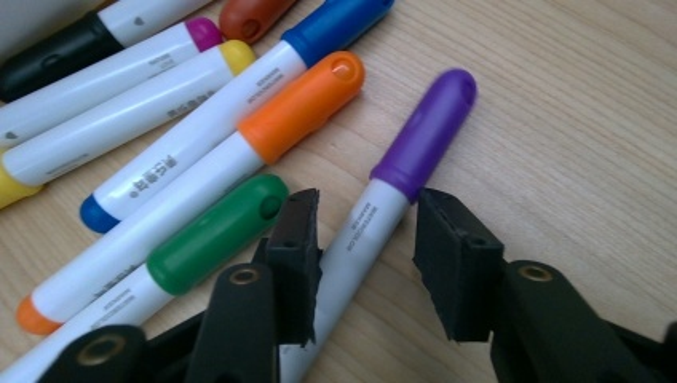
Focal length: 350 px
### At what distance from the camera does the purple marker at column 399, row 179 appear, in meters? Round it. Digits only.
0.11

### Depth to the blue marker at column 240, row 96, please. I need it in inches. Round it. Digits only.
5

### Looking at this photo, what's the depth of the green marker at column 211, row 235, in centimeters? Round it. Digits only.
10

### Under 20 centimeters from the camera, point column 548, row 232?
Yes

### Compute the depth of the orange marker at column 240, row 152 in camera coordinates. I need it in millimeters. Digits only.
111

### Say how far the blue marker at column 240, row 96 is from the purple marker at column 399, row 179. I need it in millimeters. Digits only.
59

